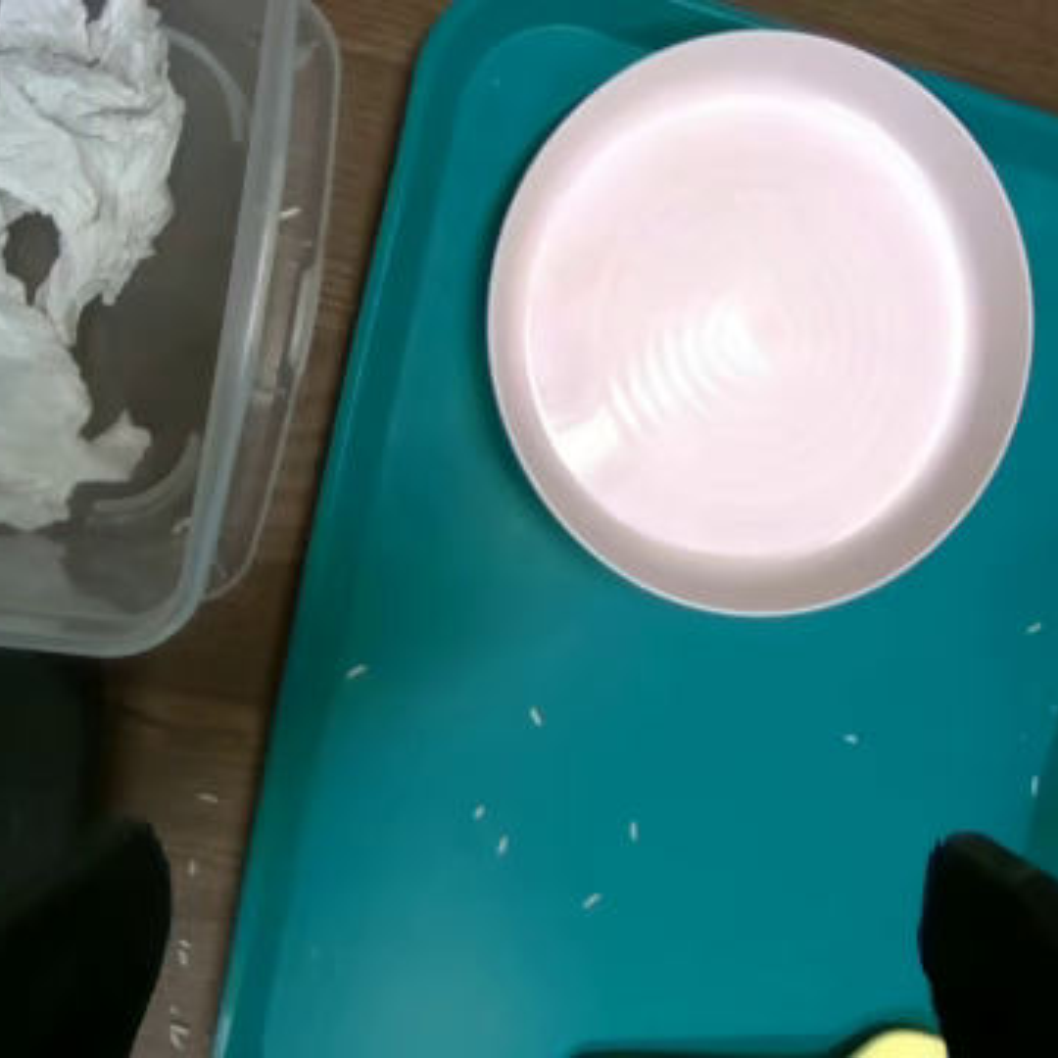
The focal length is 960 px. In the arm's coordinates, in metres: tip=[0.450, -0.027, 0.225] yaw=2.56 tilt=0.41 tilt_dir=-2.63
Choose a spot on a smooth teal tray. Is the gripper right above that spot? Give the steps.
Smooth teal tray: at (424, 950)
Where the gripper would land: (412, 571)
Offset right in the picture ≈ 0.003 m
Offset up in the picture ≈ -0.133 m
Picture right, in the arm's axes = (cos(yaw), sin(yaw)) = (cos(2.56), sin(2.56)) = (-0.836, 0.549)
Picture up, in the arm's axes = (-sin(yaw), cos(yaw)) = (-0.549, -0.836)
Move = offset right * picture right + offset up * picture up = 0.003 * (-0.836, 0.549) + (-0.133) * (-0.549, -0.836) = (0.071, 0.113) m
Target = tip + move = (0.450, -0.027) + (0.071, 0.113) = (0.521, 0.086) m
Length of the move = sqrt(0.071^2 + 0.113^2) = 0.133 m
Lined up (within 0.02 m)? 0.133 >= 0.02, so no
